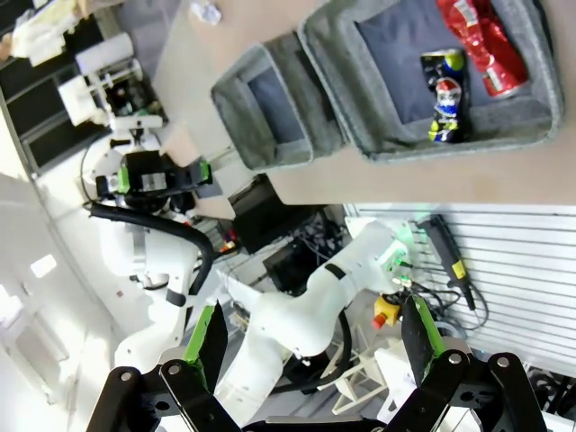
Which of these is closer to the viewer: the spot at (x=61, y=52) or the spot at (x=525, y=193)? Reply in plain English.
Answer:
The spot at (x=525, y=193) sits closer.
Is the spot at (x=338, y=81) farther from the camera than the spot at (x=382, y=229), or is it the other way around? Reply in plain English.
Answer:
The spot at (x=382, y=229) is deeper.
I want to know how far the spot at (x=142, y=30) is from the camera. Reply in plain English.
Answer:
The camera is 3.37 m from the spot at (x=142, y=30).
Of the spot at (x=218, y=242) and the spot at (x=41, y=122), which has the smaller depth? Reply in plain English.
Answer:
The spot at (x=218, y=242) is closer to the camera.
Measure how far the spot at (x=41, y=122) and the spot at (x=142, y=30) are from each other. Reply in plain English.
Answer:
Close to 2.96 m.
